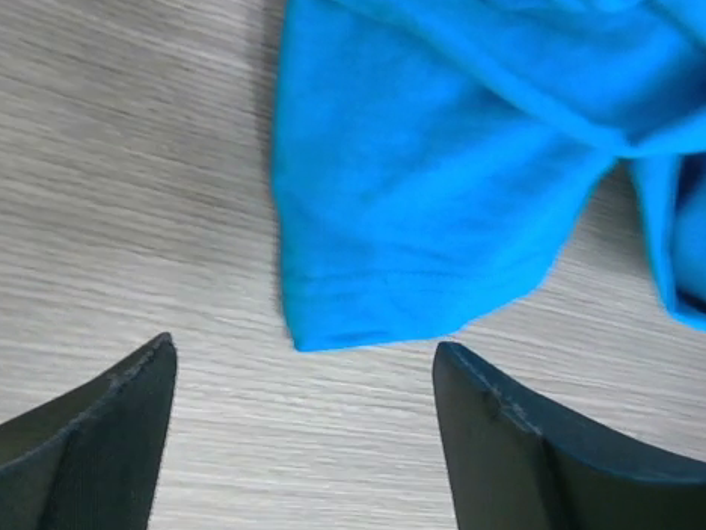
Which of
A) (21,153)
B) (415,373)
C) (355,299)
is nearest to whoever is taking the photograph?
(21,153)

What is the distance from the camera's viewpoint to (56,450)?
77 mm

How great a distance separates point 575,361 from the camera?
261mm

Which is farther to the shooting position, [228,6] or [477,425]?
[228,6]

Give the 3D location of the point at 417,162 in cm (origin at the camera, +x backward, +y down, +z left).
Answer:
(-18.6, -3.2, -2.0)

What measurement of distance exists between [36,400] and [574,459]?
0.175 meters

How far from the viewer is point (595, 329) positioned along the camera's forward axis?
0.258 metres

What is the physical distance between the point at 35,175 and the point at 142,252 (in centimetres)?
3.8

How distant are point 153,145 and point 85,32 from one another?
0.114 feet

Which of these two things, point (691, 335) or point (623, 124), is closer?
point (623, 124)

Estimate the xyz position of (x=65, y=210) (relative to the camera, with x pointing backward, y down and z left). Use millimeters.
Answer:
(-172, -16, 85)

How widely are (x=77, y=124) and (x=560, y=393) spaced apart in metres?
0.219

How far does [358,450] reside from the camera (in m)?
0.239

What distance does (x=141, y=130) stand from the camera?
171mm

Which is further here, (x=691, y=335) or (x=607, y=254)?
(x=691, y=335)

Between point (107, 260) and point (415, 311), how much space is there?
0.339ft

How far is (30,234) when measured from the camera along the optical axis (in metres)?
0.170

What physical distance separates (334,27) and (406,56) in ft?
0.075

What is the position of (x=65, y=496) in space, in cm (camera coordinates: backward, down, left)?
(-7.8, 3.2, 3.9)

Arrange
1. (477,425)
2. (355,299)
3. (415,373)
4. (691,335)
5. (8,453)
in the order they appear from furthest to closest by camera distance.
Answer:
1. (691,335)
2. (415,373)
3. (355,299)
4. (477,425)
5. (8,453)

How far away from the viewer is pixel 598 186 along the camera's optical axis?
23.2 cm

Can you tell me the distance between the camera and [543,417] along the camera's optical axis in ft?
0.312

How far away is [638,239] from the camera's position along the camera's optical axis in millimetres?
249
